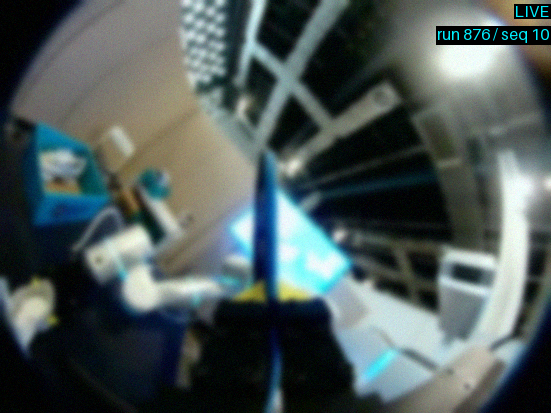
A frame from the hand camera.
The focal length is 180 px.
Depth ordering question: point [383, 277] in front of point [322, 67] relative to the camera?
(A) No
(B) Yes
(A)
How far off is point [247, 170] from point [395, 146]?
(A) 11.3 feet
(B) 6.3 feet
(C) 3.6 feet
(A)
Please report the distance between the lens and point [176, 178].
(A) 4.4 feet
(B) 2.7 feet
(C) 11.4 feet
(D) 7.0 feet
(D)
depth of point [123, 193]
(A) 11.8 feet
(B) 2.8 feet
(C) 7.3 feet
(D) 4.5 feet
(D)
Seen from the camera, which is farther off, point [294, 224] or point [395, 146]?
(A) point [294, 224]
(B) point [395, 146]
(B)
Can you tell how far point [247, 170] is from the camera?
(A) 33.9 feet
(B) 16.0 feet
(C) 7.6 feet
(C)
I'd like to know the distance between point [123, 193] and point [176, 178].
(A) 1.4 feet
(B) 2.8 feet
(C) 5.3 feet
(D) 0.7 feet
(B)
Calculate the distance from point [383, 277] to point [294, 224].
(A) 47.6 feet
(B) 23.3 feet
(B)
